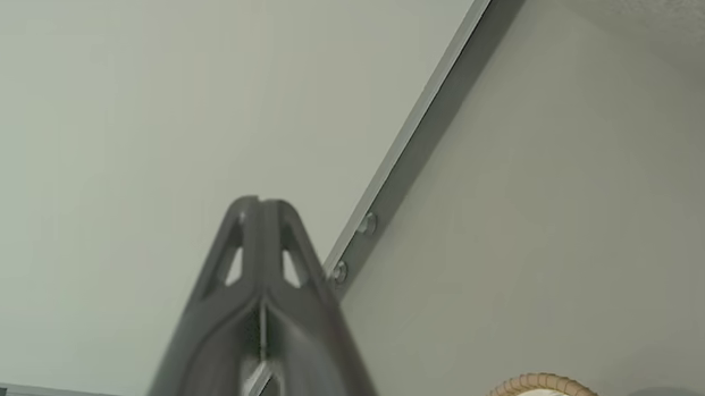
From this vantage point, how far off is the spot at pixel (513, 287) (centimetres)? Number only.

65.7

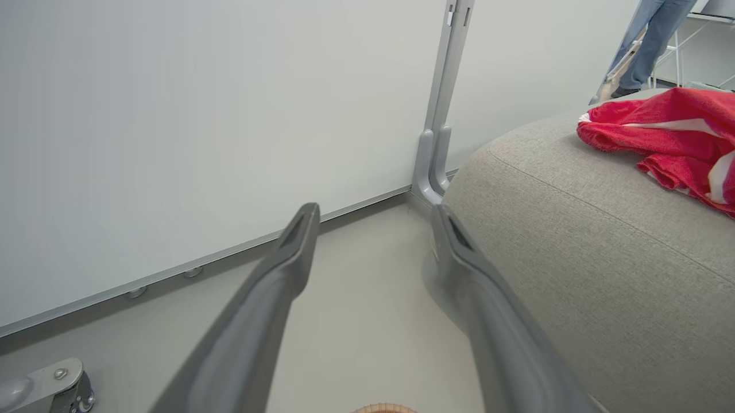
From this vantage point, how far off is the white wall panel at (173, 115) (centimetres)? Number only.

38.2

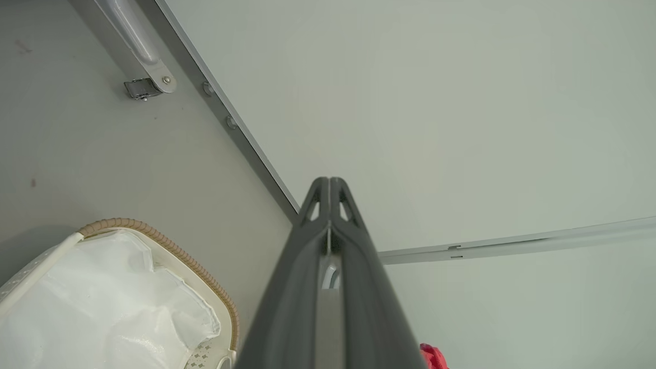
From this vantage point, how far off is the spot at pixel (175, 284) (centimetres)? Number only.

40.9

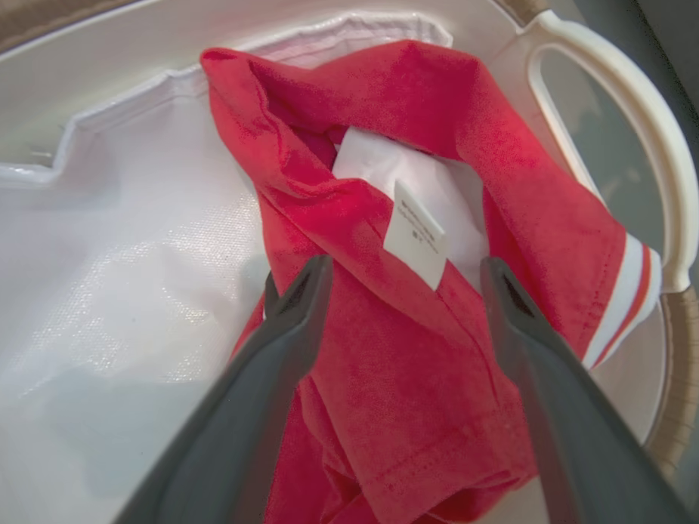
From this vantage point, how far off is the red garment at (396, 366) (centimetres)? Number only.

14.1

